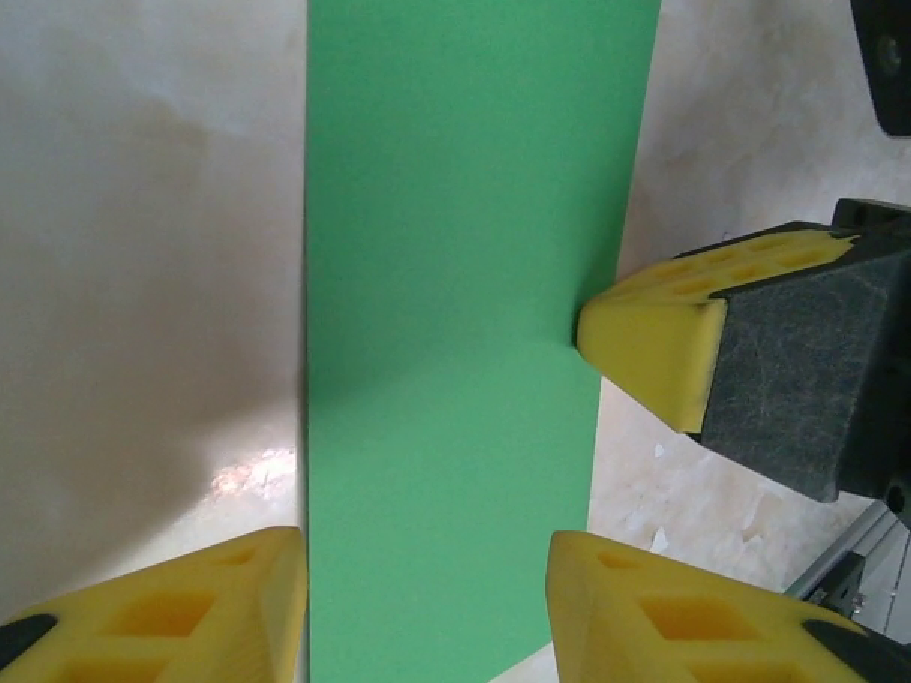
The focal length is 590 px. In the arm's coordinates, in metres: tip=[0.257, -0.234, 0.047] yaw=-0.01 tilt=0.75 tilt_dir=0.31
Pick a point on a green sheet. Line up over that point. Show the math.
Green sheet: pixel (477, 105)
Going straight down, the gripper lands at: (315, 483)
Error right in the image ≈ 0.041 m
Error up in the image ≈ 0.074 m
Image right, in the arm's axes = (cos(yaw), sin(yaw)) = (cos(-0.01), sin(-0.01)) = (1.000, -0.010)
Image up, in the arm's axes = (-sin(yaw), cos(yaw)) = (0.010, 1.000)
Move = error right * image right + error up * image up = 0.041 * (1.000, -0.010) + 0.074 * (0.010, 1.000) = (0.042, 0.074) m
Target = tip + move = (0.257, -0.234) + (0.042, 0.074) = (0.299, -0.160) m
Length of the move = sqrt(0.042^2 + 0.074^2) = 0.085 m
Already lined up (within 0.02 m)? 0.085 >= 0.02, so no
